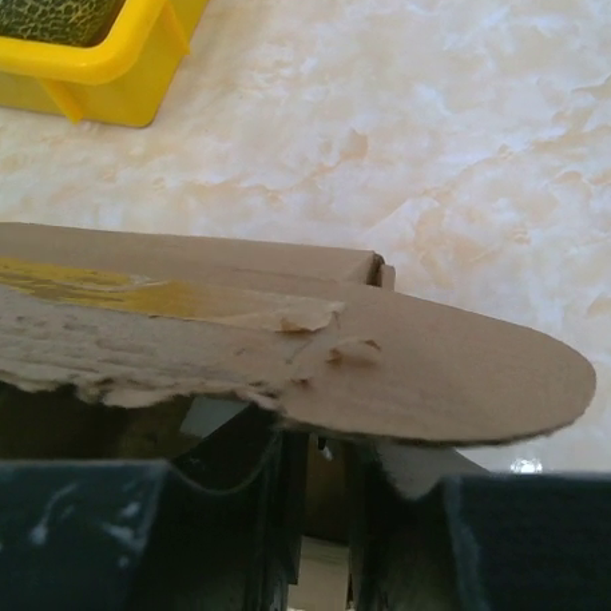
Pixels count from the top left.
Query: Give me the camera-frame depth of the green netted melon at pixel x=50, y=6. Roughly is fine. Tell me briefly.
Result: It's about 0.25 m away.
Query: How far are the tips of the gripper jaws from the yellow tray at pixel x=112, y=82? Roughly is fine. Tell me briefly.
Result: Roughly 0.20 m.
